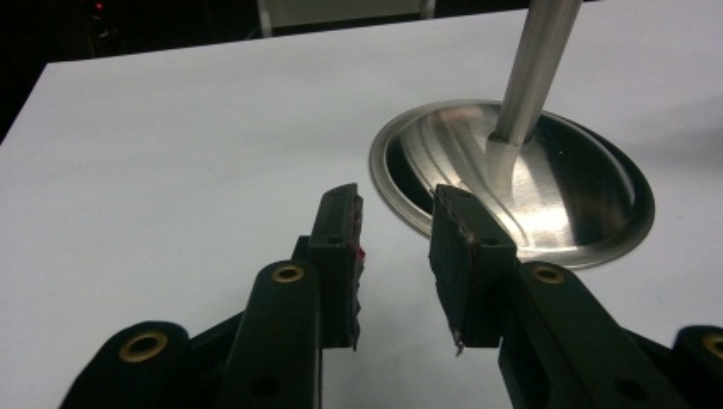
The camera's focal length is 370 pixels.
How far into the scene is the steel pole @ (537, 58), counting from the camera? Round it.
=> 16 centimetres.
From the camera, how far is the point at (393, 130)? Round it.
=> 23 centimetres.
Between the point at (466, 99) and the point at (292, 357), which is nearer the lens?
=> The point at (292, 357).
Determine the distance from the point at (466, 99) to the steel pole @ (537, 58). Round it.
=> 9 centimetres.
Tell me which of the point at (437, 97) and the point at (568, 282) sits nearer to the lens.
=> The point at (568, 282).
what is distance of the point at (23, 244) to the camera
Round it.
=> 16 centimetres.
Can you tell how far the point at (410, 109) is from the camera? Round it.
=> 25 centimetres.
